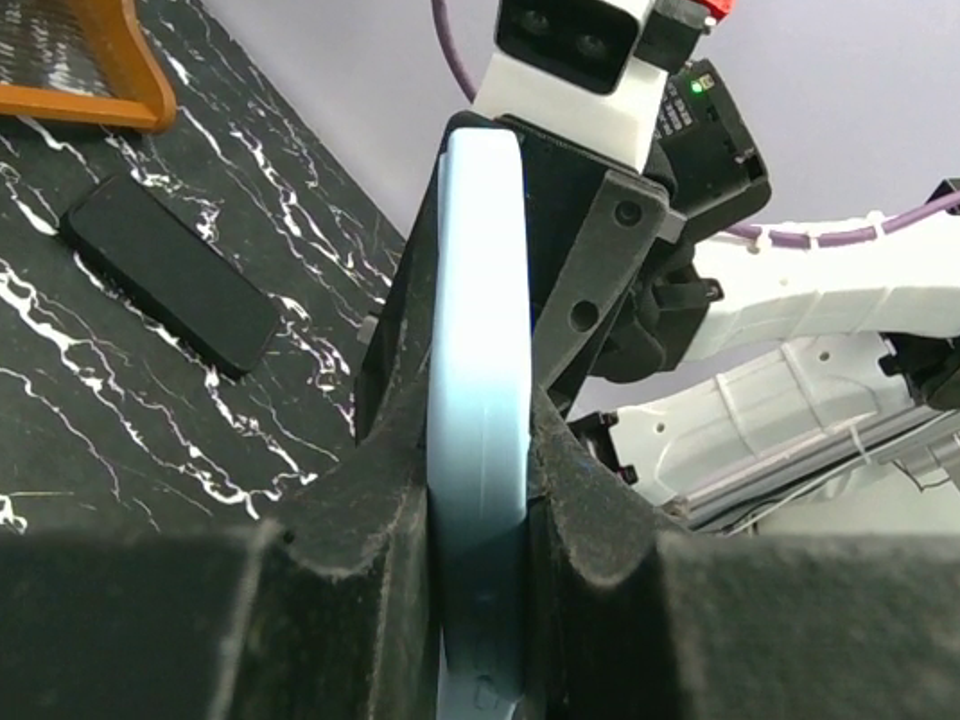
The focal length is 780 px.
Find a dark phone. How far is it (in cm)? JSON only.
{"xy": [128, 236], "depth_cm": 49.4}
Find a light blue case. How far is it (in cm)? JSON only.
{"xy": [481, 322], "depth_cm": 9.6}
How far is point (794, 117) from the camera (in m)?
0.72
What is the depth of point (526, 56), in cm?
24.2
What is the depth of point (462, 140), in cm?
12.2
